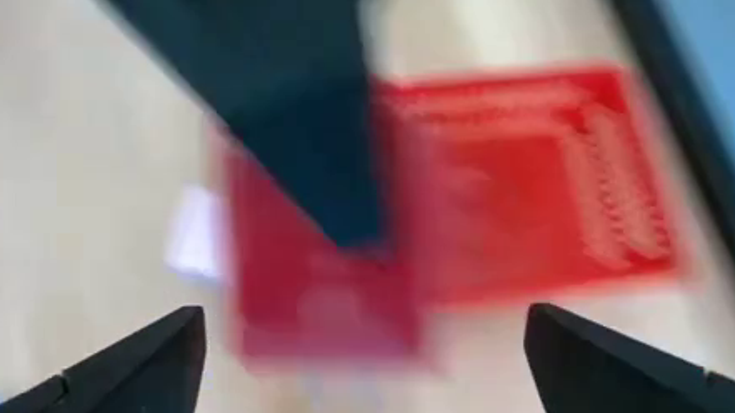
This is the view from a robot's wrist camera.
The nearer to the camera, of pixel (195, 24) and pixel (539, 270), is pixel (195, 24).
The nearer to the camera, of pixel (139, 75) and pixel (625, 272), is pixel (625, 272).
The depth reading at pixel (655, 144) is 34 centimeters.
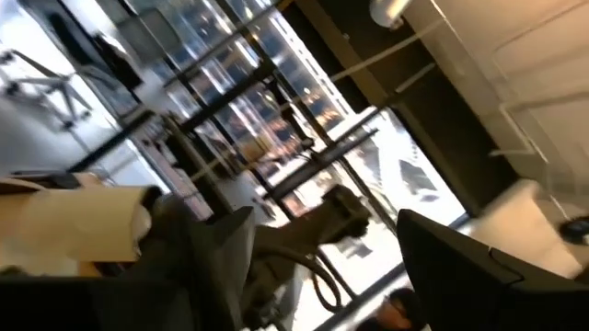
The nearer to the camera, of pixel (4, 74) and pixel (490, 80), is pixel (4, 74).
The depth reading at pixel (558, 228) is 324 centimeters.
